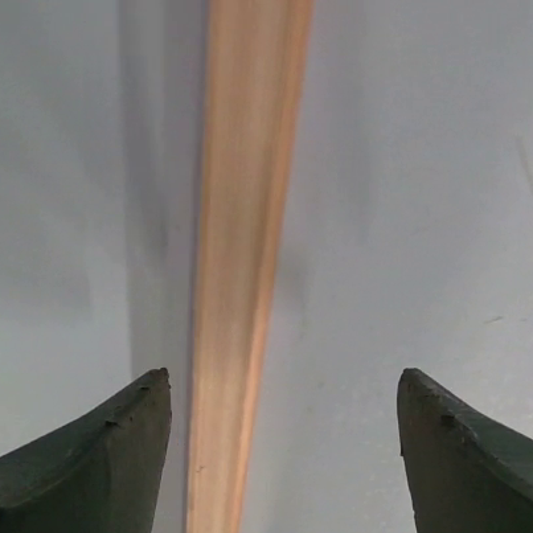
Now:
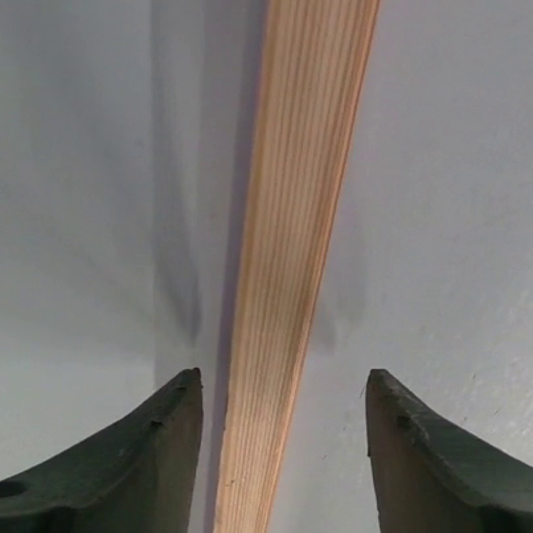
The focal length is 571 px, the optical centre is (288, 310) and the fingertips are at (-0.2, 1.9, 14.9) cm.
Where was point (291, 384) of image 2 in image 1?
[251, 373]
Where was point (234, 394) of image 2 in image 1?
[199, 385]
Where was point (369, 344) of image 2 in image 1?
[324, 338]
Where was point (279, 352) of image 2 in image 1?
[237, 342]
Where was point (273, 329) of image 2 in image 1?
[229, 323]
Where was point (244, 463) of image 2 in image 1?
[212, 449]
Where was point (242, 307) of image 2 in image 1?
[202, 302]
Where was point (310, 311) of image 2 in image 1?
[261, 308]
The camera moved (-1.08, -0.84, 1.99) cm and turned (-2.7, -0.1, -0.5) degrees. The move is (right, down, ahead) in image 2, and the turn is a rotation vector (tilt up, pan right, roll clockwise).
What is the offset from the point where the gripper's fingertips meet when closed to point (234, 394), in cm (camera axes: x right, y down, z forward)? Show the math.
In image 1: (199, 385)
Lens distortion: small
With the camera's turn undone = (199, 385) rotated by (2.7, 0.1, 0.5) degrees = (200, 357)
Shift in y = 357 − 394 = -37 px
Pixels from centre = 357 − 310 = 47 px
Depth = (focal length × move down − pixels from centre × move ahead) ÷ shift = (571 × (-0.84) − 47 × 1.99) ÷ (-37) = (-479.64 − 93.53) ÷ (-37) = -573.17 ÷ (-37) = 15.5 cm
Right of the camera = (x − centre x) × depth ÷ focal length = (234 − 288) × 15.5 ÷ 571 = -1.5 cm
Down from the camera = (y − centre y) × depth ÷ focal length = (394 − 310) × 15.5 ÷ 571 = 2.3 cm
From the fingertips = (right, down, depth) − fingertips = (-1.5, 2.3, 15.5) − (-0.2, 1.9, 14.9) = (-1.3, 0.4, 0.6) cm
Would the fingertips close on that exact spot? yes
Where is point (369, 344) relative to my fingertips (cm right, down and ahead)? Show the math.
In image 1: (324, 338)
Lens distortion: small
With the camera's turn undone = (324, 338) rotated by (2.7, 0.1, 0.5) degrees = (325, 311)
Shift in x = 325 − 369 = -44 px
Pixels from centre = 325 − 288 = 37 px
Depth = (focal length × move right − pixels from centre × move ahead) ÷ shift = (571 × (-1.08) − 37 × 1.99) ÷ (-44) = (-616.68 − 73.63) ÷ (-44) = -690.31 ÷ (-44) = 15.7 cm
Right of the camera = (x − centre x) × depth ÷ focal length = (369 − 288) × 15.7 ÷ 571 = 2.2 cm
Down from the camera = (y − centre y) × depth ÷ focal length = (344 − 310) × 15.7 ÷ 571 = 0.9 cm
From the fingertips = (right, down, depth) − fingertips = (2.2, 0.9, 15.7) − (-0.2, 1.9, 14.9) = (2.4, -1.0, 0.8) cm
Would the fingertips close on that exact spot? maybe
